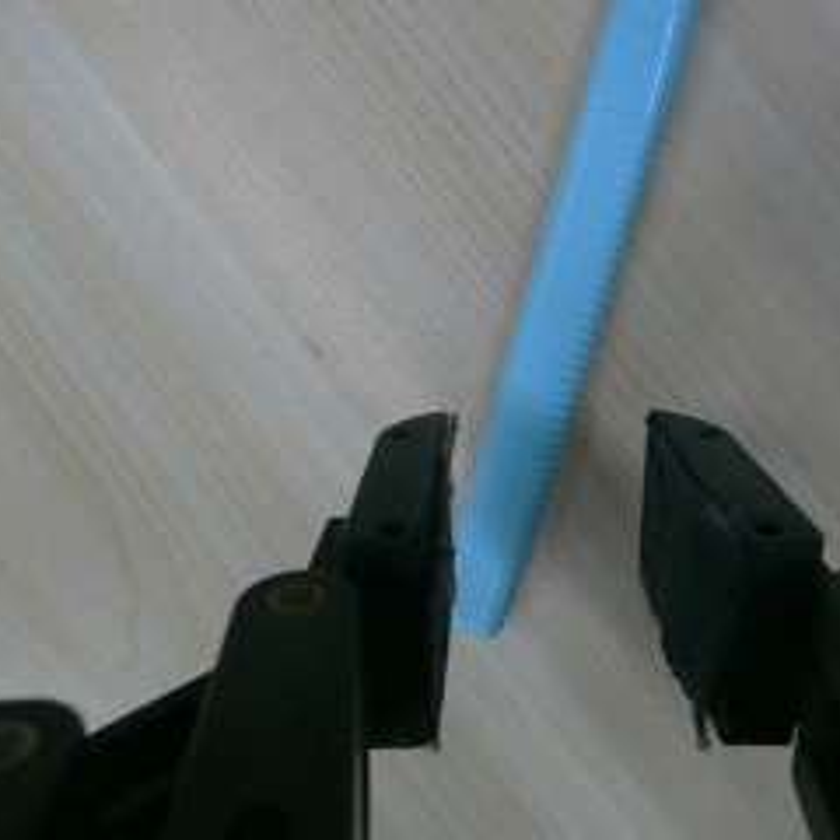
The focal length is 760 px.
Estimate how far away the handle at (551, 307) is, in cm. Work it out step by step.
True span: about 1.2 cm
Edge pixels: (522, 299), (599, 322)
Apparent span = sqrt((599 - 522)^2 + (322 - 299)^2) = 80 px
Depth = focal length * true span / apparent span = 760 * 1.2 / 80 = 11.4 cm
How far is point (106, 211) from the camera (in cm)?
13.4
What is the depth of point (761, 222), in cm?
11.5
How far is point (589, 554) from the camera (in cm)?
12.8
